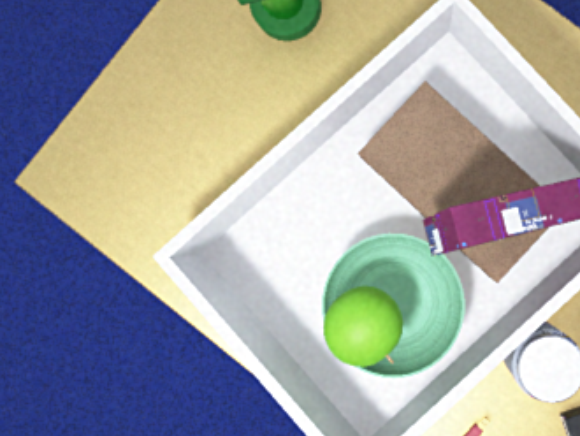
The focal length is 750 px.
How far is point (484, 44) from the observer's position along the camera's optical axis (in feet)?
2.439

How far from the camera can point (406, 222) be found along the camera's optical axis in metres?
0.835

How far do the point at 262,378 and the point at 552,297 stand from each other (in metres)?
0.290

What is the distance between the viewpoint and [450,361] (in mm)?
826

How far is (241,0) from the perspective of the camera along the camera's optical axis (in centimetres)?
72.4

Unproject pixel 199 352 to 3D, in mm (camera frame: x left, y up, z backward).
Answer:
(199, -303, -1759)

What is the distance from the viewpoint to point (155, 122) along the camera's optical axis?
2.911 ft

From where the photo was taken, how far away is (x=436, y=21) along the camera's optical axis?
0.737 metres

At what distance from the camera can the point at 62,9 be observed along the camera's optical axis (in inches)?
71.86

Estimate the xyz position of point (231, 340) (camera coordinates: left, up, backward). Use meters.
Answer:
(0.055, -0.118, -0.746)

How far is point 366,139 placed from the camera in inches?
33.23

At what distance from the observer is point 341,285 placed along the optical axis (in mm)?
824

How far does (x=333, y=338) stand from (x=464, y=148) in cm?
23.9

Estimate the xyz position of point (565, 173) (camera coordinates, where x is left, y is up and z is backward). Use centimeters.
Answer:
(-30.9, 5.0, -80.7)
